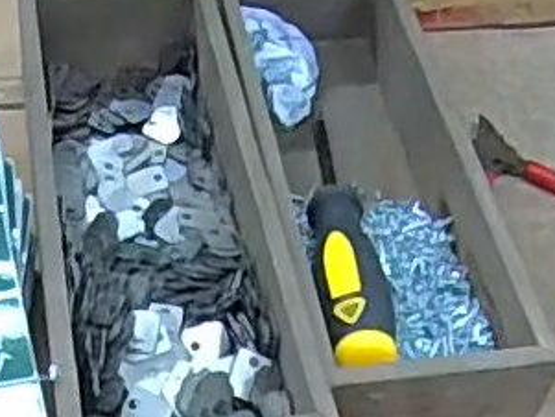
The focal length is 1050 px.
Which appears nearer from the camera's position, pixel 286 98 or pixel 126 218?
pixel 126 218

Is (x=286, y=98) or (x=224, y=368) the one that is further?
(x=286, y=98)

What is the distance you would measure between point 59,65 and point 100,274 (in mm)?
161

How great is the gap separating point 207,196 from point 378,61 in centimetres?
15.6

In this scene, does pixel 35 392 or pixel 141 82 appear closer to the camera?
pixel 35 392

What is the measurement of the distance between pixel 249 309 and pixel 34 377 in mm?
106

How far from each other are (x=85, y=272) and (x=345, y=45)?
24.0 centimetres

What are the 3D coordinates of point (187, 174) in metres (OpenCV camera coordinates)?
(-0.045, -0.017, 0.529)

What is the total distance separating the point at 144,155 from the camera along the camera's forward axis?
53.7 centimetres

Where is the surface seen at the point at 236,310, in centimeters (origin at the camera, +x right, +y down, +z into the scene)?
(-1.7, 4.4, 44.7)

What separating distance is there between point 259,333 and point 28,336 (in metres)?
0.10

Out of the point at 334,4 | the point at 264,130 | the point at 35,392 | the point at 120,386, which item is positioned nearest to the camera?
the point at 35,392

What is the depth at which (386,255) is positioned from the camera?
20.27 inches

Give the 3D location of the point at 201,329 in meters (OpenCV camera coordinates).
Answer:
(-0.032, 0.050, 0.437)

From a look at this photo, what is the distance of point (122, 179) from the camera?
1.717 ft

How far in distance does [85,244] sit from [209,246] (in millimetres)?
58

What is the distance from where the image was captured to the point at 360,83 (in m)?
0.62

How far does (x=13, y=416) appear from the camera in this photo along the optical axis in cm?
36.5

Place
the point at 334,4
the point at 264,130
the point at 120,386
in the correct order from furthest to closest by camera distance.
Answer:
the point at 334,4 → the point at 264,130 → the point at 120,386

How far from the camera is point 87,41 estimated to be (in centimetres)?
56.7

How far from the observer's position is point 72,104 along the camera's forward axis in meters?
0.56

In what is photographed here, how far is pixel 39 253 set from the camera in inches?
16.64

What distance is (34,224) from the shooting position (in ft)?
1.44
